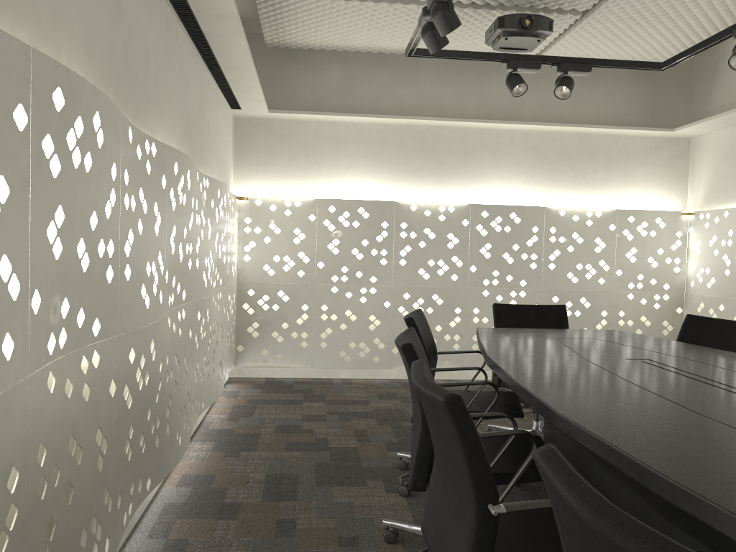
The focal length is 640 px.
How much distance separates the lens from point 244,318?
4847mm

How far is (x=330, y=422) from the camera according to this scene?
3.77m

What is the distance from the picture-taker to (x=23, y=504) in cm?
126

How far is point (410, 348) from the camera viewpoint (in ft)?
6.21

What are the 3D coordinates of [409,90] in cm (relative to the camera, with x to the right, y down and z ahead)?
(33, -146, 502)

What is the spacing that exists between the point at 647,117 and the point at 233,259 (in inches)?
138

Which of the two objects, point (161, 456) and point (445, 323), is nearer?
point (161, 456)

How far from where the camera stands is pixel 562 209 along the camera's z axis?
16.6 feet

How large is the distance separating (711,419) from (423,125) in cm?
386

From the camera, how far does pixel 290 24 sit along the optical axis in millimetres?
4204

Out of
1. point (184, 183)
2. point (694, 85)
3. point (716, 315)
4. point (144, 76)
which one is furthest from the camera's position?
point (694, 85)

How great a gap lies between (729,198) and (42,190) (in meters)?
4.81

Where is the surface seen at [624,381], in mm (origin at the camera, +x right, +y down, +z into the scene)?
(771, 317, 1919)

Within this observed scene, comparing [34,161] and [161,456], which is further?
[161,456]

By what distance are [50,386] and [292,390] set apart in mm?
3118

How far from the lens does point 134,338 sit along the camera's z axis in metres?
1.99

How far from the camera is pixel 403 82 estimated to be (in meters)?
5.02

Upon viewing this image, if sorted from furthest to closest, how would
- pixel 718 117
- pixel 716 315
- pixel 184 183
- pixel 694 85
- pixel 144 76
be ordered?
pixel 694 85 > pixel 716 315 > pixel 718 117 > pixel 184 183 > pixel 144 76

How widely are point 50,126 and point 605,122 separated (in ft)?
15.5

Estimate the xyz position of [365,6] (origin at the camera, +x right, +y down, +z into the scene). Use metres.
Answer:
(-0.02, -1.62, 3.85)

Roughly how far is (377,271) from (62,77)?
12.0ft

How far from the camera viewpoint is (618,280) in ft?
16.7

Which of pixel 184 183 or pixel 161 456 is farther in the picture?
pixel 184 183
